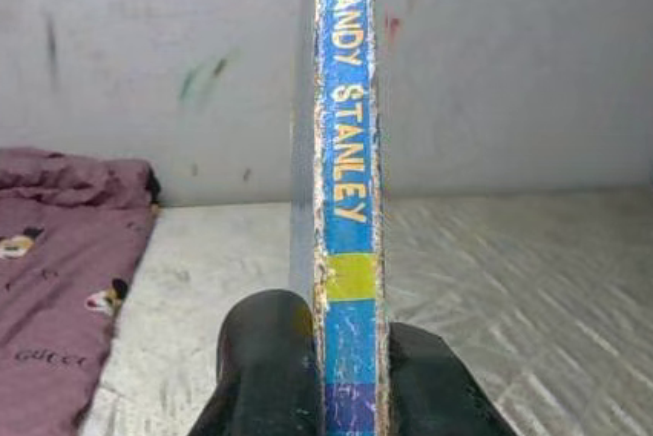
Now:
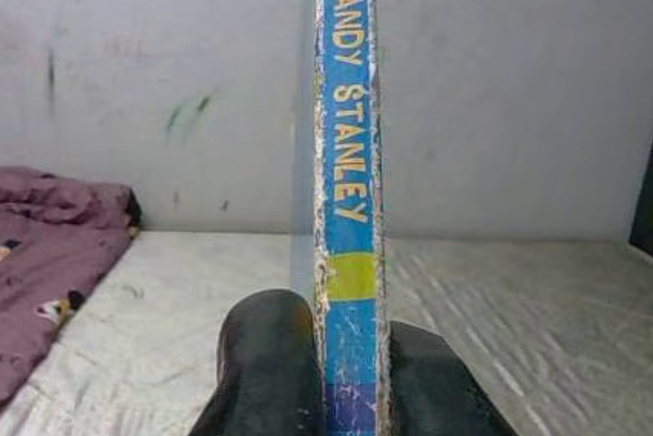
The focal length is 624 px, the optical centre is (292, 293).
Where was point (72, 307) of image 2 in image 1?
[120, 298]
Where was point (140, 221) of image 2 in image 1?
[159, 198]
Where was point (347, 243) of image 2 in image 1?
moved
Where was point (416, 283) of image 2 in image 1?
[464, 243]
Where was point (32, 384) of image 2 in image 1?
[106, 387]
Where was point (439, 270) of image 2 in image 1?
[481, 229]
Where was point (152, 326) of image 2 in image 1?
[212, 311]
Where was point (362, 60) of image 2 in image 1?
moved
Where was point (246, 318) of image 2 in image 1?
on the gripper
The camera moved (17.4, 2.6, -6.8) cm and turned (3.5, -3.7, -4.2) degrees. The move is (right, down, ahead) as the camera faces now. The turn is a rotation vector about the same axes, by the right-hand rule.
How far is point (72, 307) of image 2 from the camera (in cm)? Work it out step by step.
In image 1: (120, 298)
Lens distortion: small
Without the rotation = (120, 298) rotated by (-3.5, 3.7, 4.2) degrees = (161, 325)
Shift in x = 161 - 72 = 89 px
Pixels from centre = 161 - 292 = -131 px
Depth = (focal length * move right - pixels from centre * move ahead) / shift = (624 * 17.4 - (-131) * (-6.8)) / 89 = (10857.6 - 890.8) / 89 = 9966.8 / 89 = 112.0 cm
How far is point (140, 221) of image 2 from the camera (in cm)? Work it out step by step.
In image 1: (159, 198)
Lens distortion: small
Without the rotation = (159, 198) rotated by (-3.5, 3.7, 4.2) degrees = (207, 230)
Shift in x = 207 - 140 = 67 px
Pixels from centre = 207 - 292 = -85 px
Depth = (focal length * move right - pixels from centre * move ahead) / shift = (624 * 17.4 - (-85) * (-6.8)) / 67 = (10857.6 - 578) / 67 = 10279.6 / 67 = 153.4 cm
